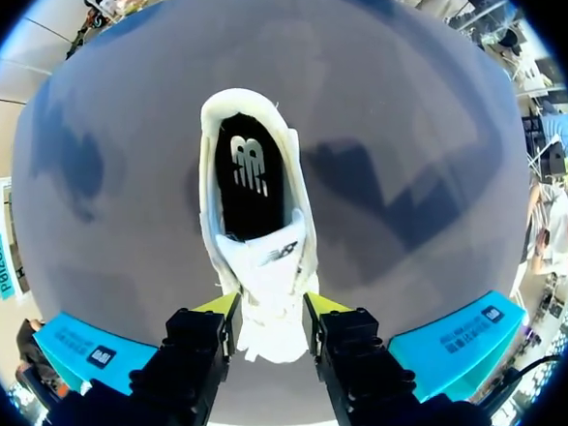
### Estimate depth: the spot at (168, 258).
23.1 cm

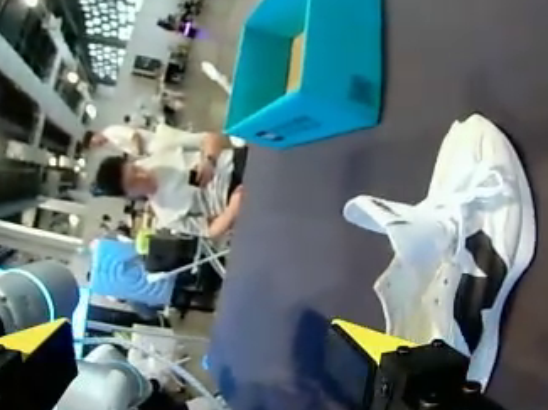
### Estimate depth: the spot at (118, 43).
721.9 cm

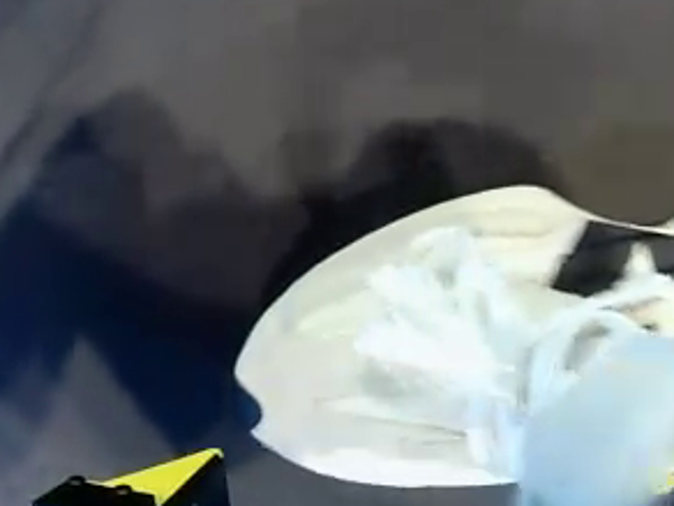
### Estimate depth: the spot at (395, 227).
18.9 cm

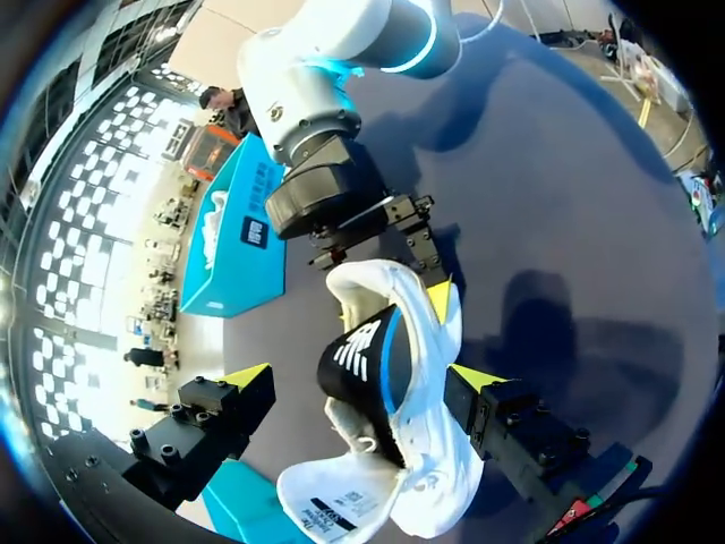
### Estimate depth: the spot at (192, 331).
388.1 cm

